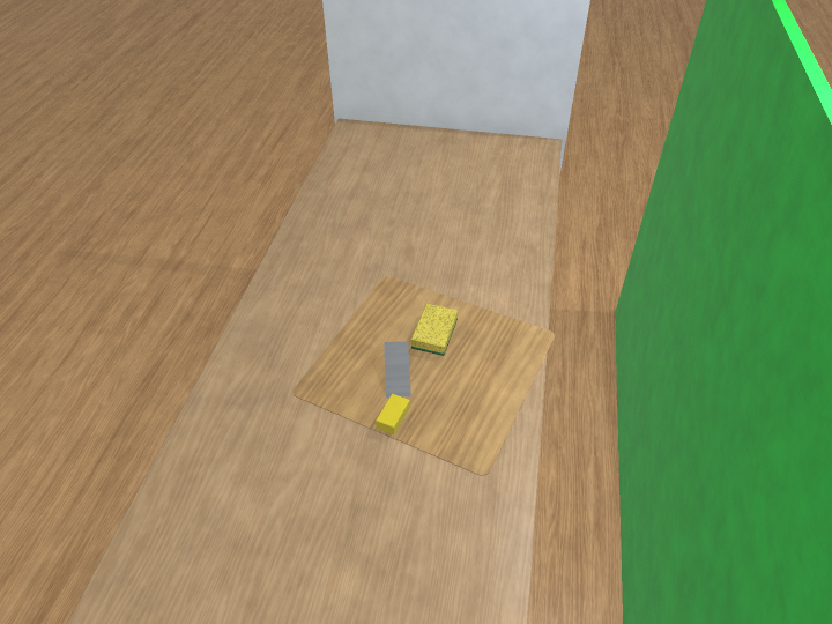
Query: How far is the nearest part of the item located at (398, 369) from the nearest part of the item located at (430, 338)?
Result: 1.2 cm
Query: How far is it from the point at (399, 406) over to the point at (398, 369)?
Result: 8.5 cm
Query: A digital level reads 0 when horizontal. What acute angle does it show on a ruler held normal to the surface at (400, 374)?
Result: 72°
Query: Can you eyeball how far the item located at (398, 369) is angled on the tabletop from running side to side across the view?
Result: 87°
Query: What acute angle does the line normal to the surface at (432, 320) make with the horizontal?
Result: 90°
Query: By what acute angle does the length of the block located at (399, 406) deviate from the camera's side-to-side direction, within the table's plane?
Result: 65°
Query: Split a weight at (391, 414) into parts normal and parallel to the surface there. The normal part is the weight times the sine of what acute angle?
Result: 90°
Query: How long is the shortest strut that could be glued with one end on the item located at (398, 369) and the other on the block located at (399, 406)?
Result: 0.8 cm
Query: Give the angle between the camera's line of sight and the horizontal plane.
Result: 45°
